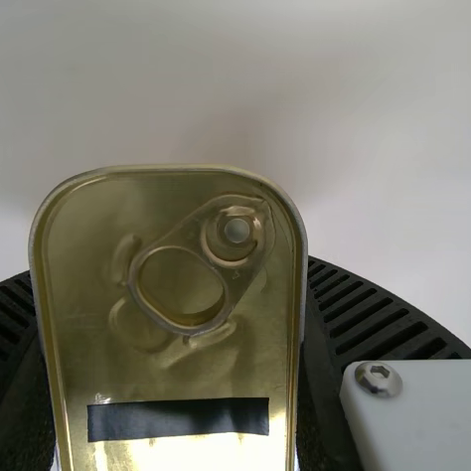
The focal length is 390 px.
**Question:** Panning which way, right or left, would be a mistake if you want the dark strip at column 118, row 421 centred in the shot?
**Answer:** right

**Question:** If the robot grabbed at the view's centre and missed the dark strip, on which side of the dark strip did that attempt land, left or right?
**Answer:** right

